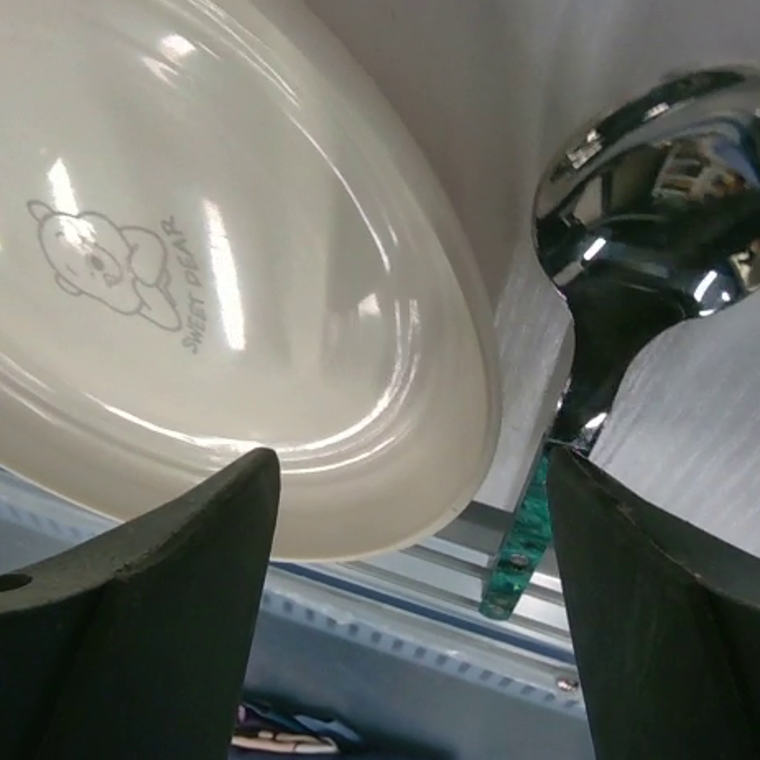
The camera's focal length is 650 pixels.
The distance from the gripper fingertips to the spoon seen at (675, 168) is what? Roughly 0.085 m.
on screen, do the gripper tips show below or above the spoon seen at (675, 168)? Below.
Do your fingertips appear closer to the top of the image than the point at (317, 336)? No.
